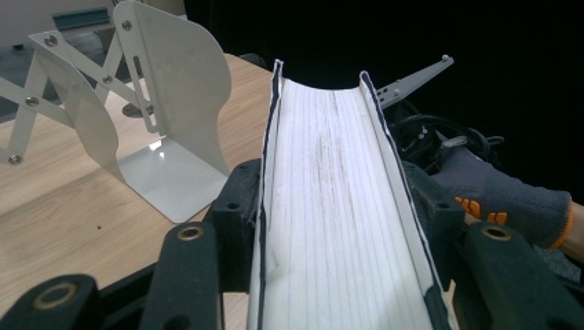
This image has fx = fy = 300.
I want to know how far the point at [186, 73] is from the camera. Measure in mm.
304 mm.

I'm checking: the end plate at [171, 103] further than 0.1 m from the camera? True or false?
True.

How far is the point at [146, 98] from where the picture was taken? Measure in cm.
37.0 cm.

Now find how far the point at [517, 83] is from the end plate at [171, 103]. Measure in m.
0.760 m.

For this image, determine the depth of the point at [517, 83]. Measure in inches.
27.3 in.

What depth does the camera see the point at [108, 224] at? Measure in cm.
29.9 cm.

